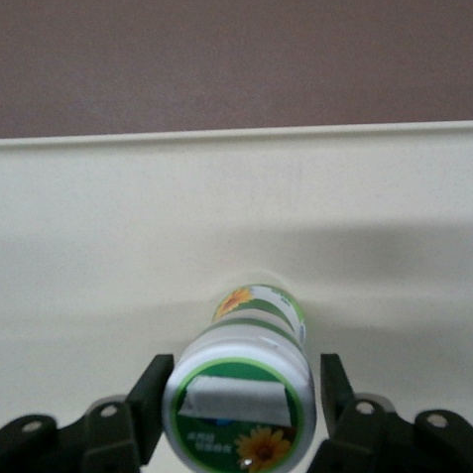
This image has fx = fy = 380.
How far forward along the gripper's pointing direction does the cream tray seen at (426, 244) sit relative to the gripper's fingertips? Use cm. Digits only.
5.5

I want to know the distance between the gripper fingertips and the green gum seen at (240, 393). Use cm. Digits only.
2.7

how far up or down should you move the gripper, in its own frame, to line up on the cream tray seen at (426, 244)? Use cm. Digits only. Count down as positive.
-4.2

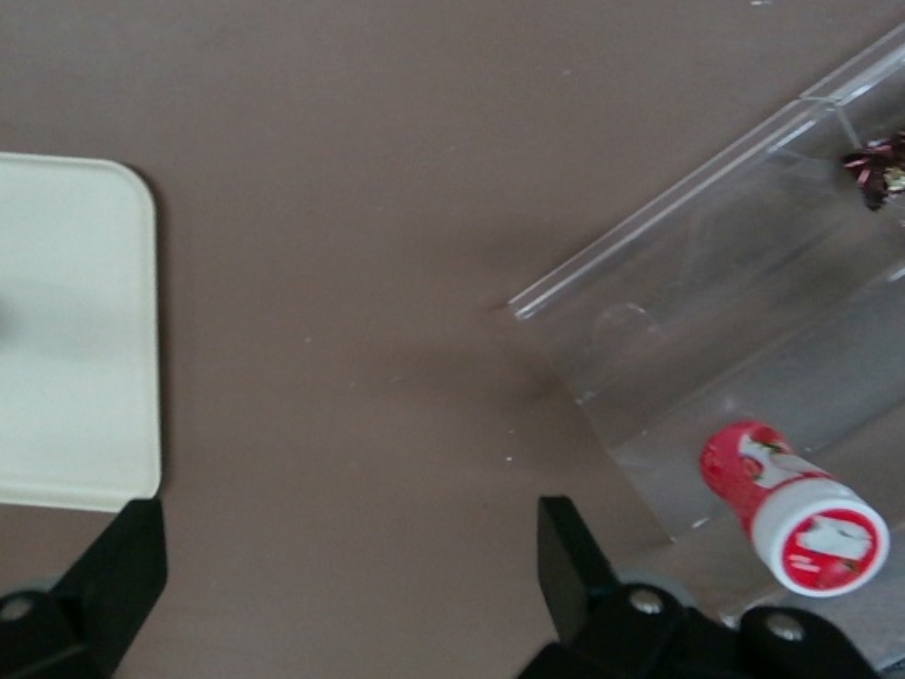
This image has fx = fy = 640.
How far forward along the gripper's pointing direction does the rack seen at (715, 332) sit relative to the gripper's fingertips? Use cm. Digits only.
29.6

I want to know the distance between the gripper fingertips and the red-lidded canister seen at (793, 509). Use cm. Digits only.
24.8

